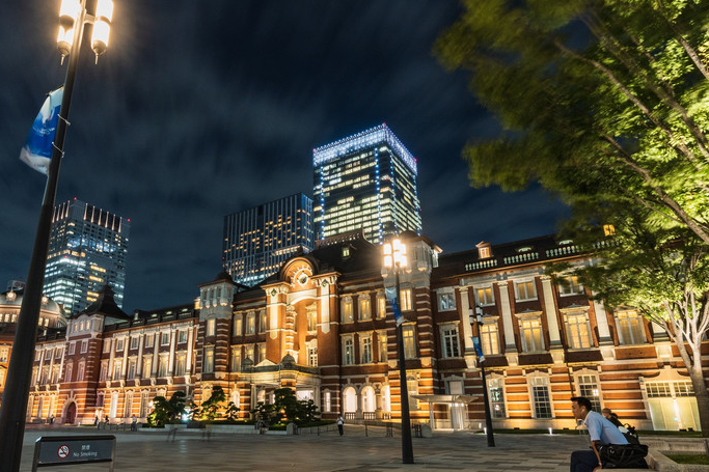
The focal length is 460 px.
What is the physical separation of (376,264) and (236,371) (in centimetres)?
1774

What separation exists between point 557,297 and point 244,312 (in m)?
28.6

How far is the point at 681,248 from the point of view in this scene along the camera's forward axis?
20207 millimetres

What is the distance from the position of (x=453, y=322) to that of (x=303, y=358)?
14740 mm

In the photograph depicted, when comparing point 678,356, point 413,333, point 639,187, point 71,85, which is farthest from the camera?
point 413,333

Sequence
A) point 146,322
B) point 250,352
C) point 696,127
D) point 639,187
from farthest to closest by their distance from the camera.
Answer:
point 146,322 > point 250,352 > point 639,187 > point 696,127

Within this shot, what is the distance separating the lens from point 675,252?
821 inches

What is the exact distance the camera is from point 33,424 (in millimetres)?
50278

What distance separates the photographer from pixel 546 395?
3358 cm

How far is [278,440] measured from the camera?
89.4 feet

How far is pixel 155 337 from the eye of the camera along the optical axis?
51957 millimetres

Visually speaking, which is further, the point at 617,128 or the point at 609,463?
the point at 617,128

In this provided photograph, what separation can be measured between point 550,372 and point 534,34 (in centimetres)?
2983

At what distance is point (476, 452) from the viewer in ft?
60.7

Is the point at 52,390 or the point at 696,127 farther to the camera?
the point at 52,390

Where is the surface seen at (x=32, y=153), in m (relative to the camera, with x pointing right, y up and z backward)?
(-4.88, 1.25, -6.43)

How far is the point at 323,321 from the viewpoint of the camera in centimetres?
4201

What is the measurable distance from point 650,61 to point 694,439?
1049 centimetres

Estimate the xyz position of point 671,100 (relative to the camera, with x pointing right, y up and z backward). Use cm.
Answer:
(538, 228, -923)

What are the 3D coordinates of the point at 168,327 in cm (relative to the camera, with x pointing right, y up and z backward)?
(-2248, -1110, -5169)

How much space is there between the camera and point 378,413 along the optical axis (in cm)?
3742

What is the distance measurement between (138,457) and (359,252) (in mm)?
34347

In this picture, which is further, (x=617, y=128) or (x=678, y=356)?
(x=678, y=356)
